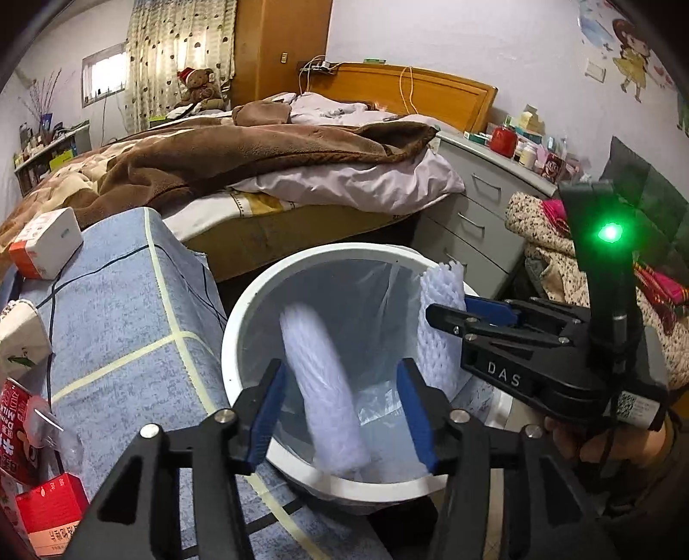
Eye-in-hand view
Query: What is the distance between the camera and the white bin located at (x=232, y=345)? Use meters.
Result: 0.179 m
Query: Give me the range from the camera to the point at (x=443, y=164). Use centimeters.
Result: 67.2 cm
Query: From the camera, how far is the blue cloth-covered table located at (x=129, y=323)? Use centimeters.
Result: 18.0 cm
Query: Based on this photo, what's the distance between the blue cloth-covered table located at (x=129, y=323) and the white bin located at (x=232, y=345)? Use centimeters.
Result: 11.0 cm
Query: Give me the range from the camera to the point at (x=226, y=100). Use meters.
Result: 1.791 m
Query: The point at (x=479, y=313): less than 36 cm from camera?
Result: Yes
